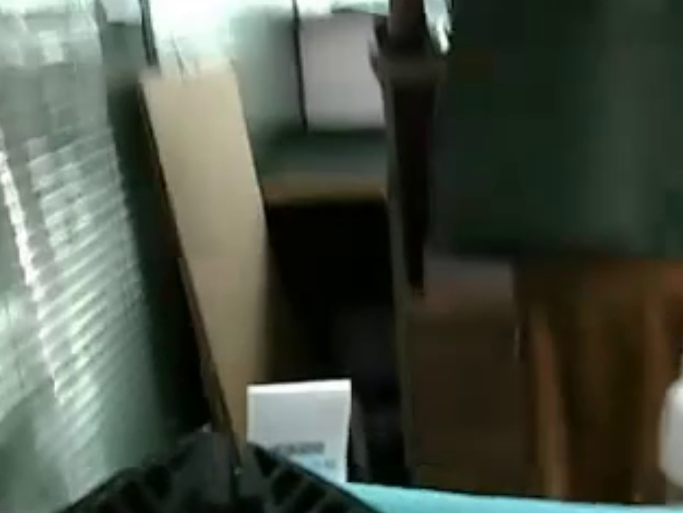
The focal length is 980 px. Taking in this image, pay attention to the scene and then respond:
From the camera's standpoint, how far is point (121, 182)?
151.4 centimetres

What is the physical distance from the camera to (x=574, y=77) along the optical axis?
3.241 feet

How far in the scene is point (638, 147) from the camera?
99.7 cm

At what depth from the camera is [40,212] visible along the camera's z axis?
4.148 ft

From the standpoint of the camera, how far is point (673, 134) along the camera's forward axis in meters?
0.996

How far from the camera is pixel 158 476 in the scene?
12.0 centimetres

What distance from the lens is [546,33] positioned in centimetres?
99.0
